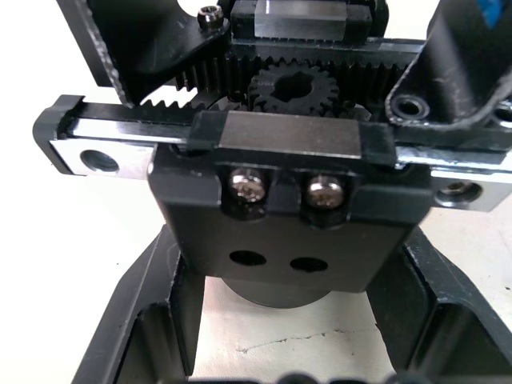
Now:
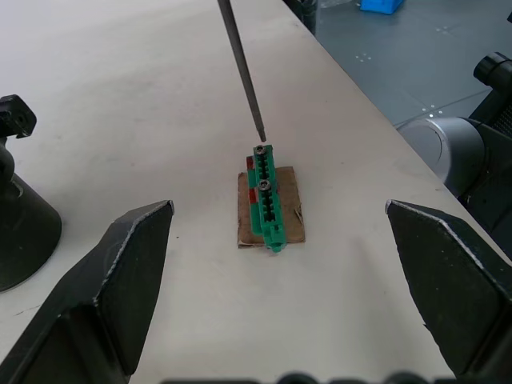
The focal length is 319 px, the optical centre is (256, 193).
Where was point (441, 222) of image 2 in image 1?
on the gripper
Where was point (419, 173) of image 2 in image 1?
out of view
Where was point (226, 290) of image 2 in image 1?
out of view
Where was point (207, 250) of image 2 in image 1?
out of view
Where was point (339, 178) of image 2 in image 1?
out of view
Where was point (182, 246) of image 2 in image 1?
out of view
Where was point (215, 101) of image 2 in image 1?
out of view
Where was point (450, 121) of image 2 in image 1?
out of view
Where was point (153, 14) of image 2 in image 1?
out of view
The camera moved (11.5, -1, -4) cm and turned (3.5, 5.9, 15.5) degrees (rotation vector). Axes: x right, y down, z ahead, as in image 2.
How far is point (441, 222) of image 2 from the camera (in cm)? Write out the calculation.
In image 1: it moves with the camera, so can't triangulate
Estimated depth ≈ 7.6 cm
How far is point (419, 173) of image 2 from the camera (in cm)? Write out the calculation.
In image 1: out of view, so can't triangulate
Estimated depth ≈ 13.8 cm
